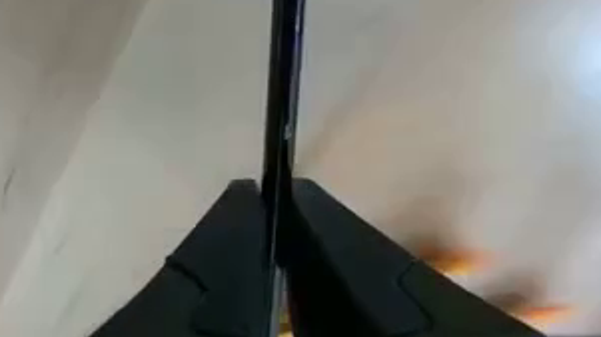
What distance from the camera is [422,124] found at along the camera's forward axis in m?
0.14

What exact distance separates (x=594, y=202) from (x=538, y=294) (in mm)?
31

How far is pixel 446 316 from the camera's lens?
66mm

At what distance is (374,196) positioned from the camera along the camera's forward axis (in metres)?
0.15

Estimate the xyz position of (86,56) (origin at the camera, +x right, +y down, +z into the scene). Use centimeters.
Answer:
(-3.8, -2.0, 10.9)

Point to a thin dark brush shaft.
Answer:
(284, 148)

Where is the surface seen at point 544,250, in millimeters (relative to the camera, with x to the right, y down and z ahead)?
(64, 21, 183)

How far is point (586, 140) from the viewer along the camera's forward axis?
0.17 m

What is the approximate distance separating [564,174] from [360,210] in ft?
0.18

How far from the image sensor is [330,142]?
0.454 ft

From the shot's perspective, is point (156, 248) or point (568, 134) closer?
point (156, 248)

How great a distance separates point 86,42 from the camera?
0.11 m

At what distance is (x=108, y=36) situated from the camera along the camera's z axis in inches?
4.28

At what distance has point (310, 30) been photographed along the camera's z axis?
0.401ft

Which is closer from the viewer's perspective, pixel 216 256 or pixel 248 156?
pixel 216 256

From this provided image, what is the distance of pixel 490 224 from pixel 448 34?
57 millimetres

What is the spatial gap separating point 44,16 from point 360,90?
0.06 m

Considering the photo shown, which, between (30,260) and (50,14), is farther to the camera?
(30,260)
